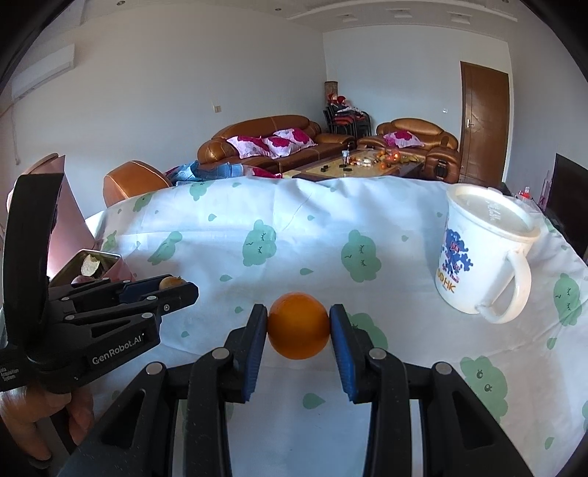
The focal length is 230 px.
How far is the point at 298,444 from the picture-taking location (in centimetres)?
10.1

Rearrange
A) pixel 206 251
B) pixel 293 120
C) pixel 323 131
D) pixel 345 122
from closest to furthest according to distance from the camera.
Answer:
pixel 206 251
pixel 293 120
pixel 345 122
pixel 323 131

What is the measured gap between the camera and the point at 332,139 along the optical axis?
3.051 metres

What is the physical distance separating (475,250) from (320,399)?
6.14 inches

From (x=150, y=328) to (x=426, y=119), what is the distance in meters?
4.230

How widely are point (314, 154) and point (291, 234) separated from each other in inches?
99.59

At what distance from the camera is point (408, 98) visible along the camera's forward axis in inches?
110.97

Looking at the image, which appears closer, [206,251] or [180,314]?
[180,314]

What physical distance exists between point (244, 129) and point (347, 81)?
8.137 ft

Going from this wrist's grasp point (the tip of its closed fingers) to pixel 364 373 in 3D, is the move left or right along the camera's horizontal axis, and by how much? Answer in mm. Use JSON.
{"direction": "right", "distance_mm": 23}

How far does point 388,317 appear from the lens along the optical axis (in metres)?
0.176

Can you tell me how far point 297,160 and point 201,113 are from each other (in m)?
1.356

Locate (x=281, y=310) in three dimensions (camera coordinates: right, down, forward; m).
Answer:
(-0.008, 0.030, 0.116)

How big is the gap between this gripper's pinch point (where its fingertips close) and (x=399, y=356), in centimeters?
8.8

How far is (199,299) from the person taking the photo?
0.693ft

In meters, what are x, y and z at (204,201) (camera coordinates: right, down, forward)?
(-0.137, -0.075, 0.310)

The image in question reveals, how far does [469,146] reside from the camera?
2616 mm

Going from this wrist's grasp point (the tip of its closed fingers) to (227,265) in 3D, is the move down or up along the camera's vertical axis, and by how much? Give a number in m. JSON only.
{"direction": "up", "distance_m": 0.022}

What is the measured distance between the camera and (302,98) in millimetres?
3227

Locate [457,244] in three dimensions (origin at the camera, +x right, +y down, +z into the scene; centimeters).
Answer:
(13.1, -0.6, 14.9)

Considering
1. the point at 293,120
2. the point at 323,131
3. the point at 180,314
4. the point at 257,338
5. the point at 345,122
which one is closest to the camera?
the point at 257,338

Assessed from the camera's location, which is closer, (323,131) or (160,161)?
(160,161)

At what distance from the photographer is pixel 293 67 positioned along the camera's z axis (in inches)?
111.49

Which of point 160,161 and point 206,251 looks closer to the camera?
point 206,251

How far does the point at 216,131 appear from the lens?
7.949 ft

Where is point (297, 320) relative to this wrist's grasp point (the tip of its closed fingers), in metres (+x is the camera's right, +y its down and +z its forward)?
(-0.001, -0.002, -0.018)

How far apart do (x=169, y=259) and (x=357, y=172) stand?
4.957 ft
